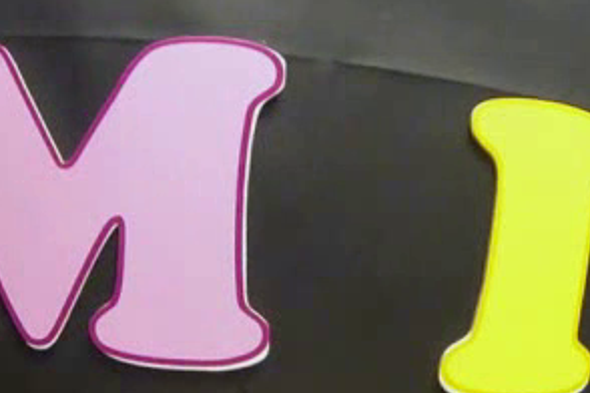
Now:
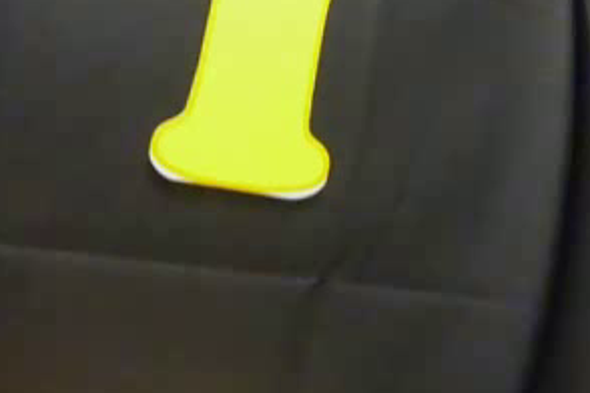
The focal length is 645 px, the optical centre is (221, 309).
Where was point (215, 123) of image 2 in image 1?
[498, 340]
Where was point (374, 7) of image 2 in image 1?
out of view
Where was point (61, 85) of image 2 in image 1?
[358, 310]
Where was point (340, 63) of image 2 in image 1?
out of view
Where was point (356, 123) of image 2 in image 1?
out of view
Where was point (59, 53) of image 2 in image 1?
[354, 277]
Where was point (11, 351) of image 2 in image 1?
out of view
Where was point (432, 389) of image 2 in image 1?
out of view
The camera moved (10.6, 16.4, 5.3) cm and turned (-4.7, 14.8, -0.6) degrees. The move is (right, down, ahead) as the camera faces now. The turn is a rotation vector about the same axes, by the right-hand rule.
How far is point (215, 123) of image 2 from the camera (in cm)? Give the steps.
In image 1: (498, 340)
Lens distortion: too large to triangulate
Depth by eye ~ 52.3 cm
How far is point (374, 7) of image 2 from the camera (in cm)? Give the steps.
In image 1: out of view, so can't triangulate
Depth by eye ~ 54.4 cm
